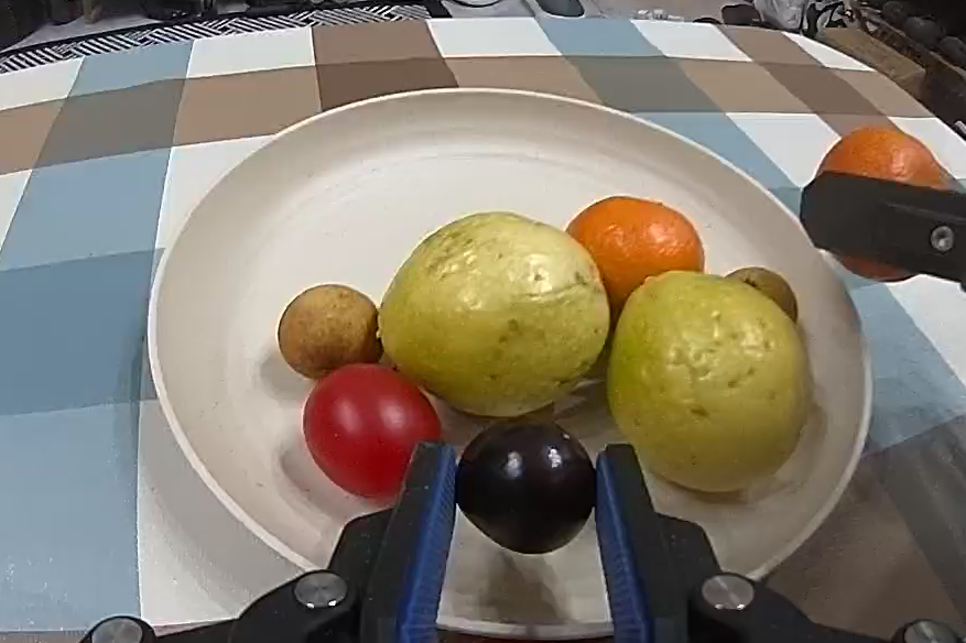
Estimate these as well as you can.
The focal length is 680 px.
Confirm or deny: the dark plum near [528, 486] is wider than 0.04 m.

no

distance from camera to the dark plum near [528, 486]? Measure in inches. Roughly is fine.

Maybe 5 in.

